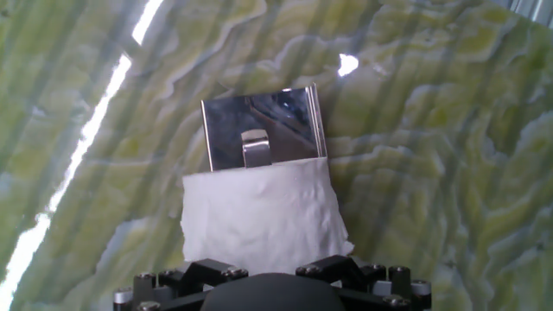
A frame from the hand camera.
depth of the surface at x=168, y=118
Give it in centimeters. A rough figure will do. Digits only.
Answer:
34
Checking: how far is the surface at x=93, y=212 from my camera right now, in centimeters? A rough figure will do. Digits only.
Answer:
33
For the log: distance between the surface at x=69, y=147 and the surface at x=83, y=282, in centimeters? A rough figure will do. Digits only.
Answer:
11
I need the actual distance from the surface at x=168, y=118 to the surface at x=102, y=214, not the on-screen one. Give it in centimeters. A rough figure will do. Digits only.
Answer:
10
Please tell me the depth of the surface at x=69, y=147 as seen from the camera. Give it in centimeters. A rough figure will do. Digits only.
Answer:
34
